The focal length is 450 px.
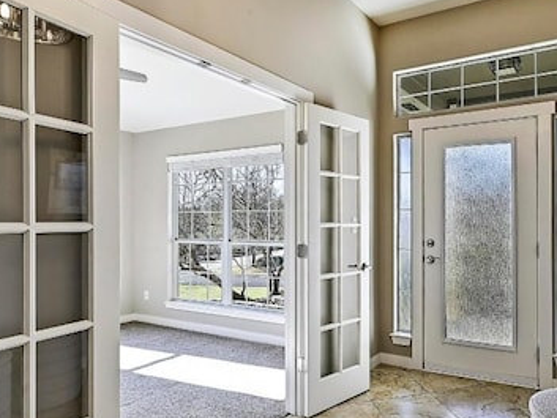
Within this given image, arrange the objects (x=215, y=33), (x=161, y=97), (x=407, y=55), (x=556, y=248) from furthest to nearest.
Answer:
(x=161, y=97)
(x=407, y=55)
(x=556, y=248)
(x=215, y=33)

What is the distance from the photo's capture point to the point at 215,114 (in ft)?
18.5

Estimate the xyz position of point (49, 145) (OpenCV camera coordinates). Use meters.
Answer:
(-0.77, -0.22, 1.79)

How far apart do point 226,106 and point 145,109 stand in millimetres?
964

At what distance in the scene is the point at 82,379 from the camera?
6.05 feet

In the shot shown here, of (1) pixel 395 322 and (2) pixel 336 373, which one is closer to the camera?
(2) pixel 336 373

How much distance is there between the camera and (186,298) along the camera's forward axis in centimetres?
616

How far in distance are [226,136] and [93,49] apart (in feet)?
12.8

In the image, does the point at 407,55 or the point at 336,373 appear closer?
the point at 336,373

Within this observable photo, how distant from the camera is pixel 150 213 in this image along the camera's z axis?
6.54 metres

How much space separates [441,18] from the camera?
3.62m

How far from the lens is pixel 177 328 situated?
599 cm

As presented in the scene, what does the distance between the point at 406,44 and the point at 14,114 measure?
3.12m

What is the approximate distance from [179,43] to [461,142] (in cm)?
229

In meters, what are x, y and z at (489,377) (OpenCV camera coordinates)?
(1.66, 1.33, 3.31)

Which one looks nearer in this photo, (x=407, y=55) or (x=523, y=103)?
(x=523, y=103)

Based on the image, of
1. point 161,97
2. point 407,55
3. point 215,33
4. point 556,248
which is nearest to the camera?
point 215,33

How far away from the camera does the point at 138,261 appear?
6590 mm

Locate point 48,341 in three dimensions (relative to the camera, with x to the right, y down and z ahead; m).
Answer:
(-0.78, 0.46, 1.77)

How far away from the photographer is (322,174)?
10.2ft

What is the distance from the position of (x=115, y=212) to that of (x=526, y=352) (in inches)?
116

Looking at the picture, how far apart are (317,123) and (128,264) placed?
14.3 feet

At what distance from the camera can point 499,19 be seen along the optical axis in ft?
10.8
